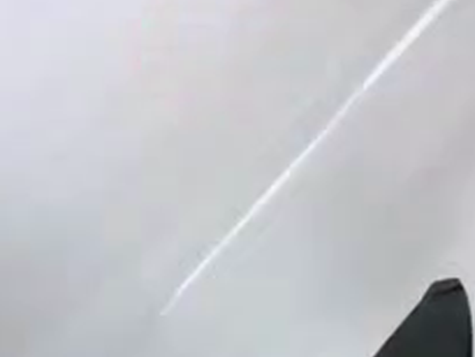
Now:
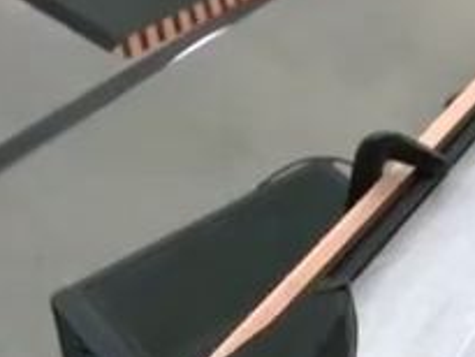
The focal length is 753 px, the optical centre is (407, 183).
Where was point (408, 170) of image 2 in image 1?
out of view
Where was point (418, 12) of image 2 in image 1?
out of view
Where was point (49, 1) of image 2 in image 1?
out of view
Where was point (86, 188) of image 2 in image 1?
out of view
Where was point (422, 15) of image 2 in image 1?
out of view
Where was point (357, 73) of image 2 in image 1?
out of view
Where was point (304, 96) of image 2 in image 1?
out of view
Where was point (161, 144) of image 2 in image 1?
out of view
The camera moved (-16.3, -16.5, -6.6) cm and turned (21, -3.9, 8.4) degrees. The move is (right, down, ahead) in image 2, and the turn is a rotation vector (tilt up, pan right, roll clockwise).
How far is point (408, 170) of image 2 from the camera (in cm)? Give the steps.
Same point in image 1: out of view, so can't triangulate
Depth by eye ≈ 64.8 cm
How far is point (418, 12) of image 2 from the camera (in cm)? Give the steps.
Same point in image 1: out of view, so can't triangulate
Depth by eye ≈ 244.8 cm
